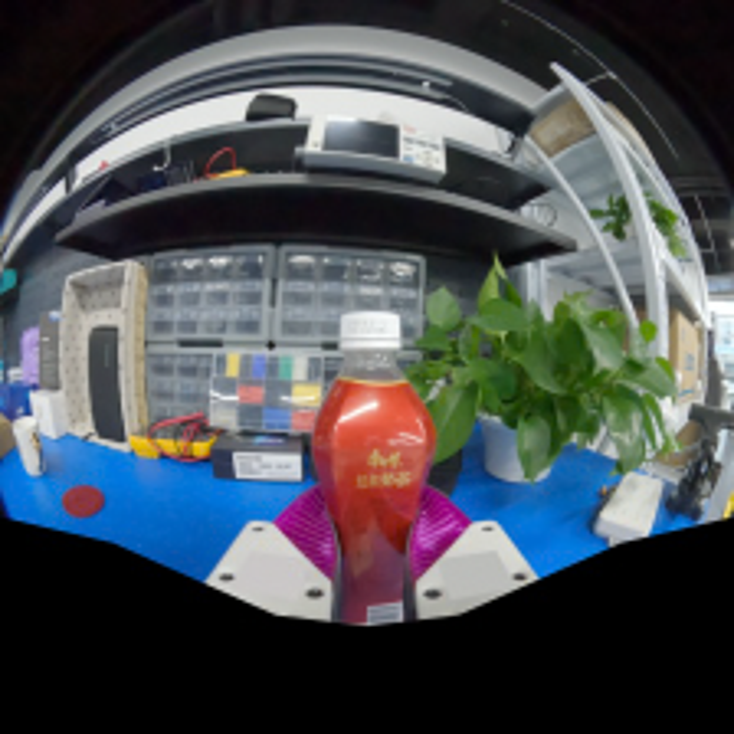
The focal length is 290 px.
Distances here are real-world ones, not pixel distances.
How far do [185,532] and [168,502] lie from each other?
0.073 meters

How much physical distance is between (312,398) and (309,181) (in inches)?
13.28

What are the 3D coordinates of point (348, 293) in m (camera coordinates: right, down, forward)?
(-0.036, -0.132, 0.513)

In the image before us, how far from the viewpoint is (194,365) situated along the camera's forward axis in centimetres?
47.6

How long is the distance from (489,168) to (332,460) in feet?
2.460

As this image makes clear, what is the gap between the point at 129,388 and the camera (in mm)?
379

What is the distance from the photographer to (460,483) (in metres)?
0.408

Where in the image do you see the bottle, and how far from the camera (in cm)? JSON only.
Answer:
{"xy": [375, 486], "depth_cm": 9.6}

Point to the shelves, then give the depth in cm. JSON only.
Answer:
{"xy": [312, 204], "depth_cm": 42.4}

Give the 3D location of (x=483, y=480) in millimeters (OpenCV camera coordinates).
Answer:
(185, 186, 411)

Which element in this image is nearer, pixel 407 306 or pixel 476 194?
pixel 407 306

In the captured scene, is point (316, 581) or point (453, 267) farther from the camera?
point (453, 267)

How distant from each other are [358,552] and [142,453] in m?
0.486

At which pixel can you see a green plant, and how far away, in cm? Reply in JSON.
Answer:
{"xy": [552, 368], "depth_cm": 25.6}

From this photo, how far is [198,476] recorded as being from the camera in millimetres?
358

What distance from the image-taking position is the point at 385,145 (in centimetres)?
32.2

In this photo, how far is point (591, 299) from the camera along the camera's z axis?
84.4 cm

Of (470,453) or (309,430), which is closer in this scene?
(309,430)

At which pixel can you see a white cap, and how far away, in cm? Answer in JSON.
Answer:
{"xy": [375, 332], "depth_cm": 10.7}

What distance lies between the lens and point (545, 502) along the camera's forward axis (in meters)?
0.312

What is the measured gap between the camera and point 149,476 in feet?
1.031

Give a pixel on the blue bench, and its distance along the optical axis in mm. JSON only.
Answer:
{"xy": [149, 519], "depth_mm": 219}
